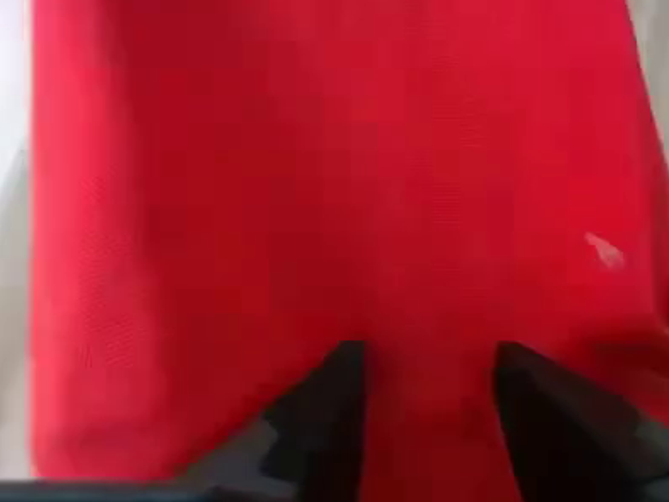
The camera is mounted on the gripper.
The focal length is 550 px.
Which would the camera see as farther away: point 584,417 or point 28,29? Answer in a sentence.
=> Point 28,29 is the farther one.
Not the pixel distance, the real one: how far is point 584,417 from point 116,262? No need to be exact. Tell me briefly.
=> 3 inches
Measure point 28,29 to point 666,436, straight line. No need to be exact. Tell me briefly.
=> Around 6 inches.
